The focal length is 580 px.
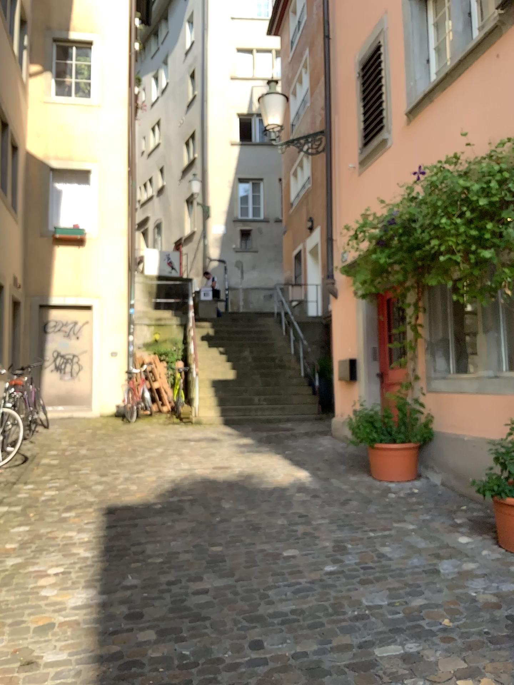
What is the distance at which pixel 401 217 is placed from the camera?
4832 mm

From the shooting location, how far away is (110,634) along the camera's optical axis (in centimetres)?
271

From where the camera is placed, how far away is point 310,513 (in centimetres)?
445

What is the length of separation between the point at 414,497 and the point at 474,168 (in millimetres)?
2599

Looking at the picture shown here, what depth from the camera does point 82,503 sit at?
4.84 metres

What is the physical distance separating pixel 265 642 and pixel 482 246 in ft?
9.73

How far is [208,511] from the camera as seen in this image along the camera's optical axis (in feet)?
15.1

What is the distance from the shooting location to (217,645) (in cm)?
260

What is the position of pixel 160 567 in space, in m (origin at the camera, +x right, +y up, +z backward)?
(-0.58, -1.36, -3.47)

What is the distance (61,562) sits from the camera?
3574 millimetres

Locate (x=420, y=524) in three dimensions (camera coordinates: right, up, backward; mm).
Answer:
(1149, -1303, -4109)

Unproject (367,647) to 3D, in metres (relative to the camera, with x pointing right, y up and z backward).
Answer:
(0.48, -1.35, -2.55)

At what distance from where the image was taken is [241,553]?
3672mm

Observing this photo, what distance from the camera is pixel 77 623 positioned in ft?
9.25

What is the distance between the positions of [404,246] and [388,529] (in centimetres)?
230

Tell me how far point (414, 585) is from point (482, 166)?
2843 millimetres
